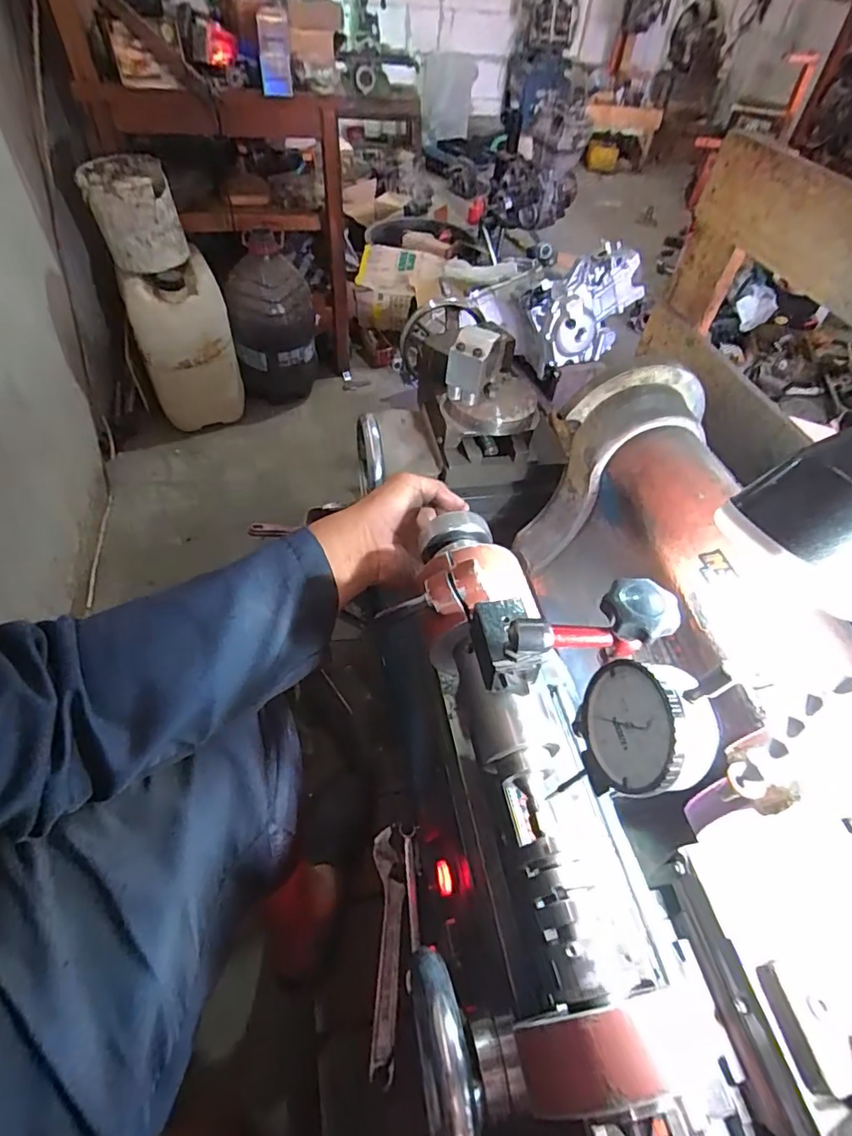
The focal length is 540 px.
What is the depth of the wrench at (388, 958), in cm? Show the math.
Edges: (388, 826), (385, 1089)
Real size across the line of sight ≈ 35.4 cm
Size in pixels = √((388 - 385)² + (1089 - 826)²) = 263 px
Depth = focal length × real size / size in pixels = 540 × 35.4 / 263 = 72.7 cm
